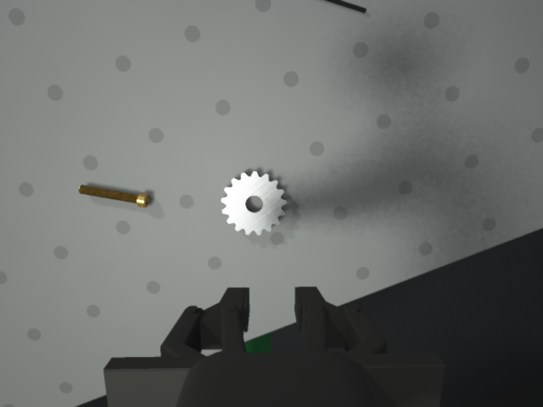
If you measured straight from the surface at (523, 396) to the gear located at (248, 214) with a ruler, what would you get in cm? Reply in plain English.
About 153.8 cm apart.
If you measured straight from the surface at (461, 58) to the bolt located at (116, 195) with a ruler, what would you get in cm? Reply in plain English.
About 29.9 cm apart.
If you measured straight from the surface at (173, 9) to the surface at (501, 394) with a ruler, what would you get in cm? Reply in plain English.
About 165.7 cm apart.
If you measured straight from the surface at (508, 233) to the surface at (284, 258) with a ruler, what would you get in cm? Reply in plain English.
About 20.1 cm apart.
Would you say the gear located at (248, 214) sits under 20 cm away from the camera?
Nope.
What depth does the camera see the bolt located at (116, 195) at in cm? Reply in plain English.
24.3 cm from the camera.
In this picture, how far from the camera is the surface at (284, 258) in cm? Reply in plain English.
26.5 cm, roughly.
